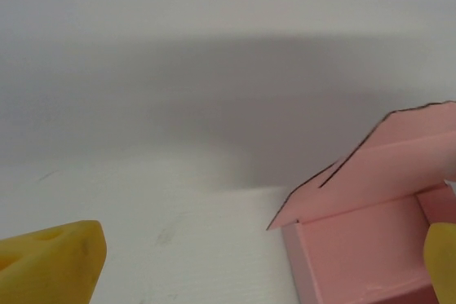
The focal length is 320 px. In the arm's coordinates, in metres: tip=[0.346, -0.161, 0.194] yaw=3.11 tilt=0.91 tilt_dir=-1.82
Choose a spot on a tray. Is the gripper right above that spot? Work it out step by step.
Tray: at (367, 250)
Spot straight below the gripper: (201, 253)
Gap right in the picture ≈ 0.148 m
Gap up in the picture ≈ 0.004 m
Picture right, in the arm's axes = (cos(yaw), sin(yaw)) = (cos(3.11), sin(3.11)) = (-1.000, 0.032)
Picture up, in the arm's axes = (-sin(yaw), cos(yaw)) = (-0.032, -1.000)
Move = gap right × picture right + gap up × picture up = 0.148 × (-1.000, 0.032) + 0.004 × (-0.032, -1.000) = (-0.148, 0.001) m
Goal = tip + move = (0.346, -0.161) + (-0.148, 0.001) = (0.198, -0.160) m
Distance to move = √((-0.148)² + 0.001²) = 0.148 m
Lined up (within 0.02 m)? 0.148 ≥ 0.02, so no
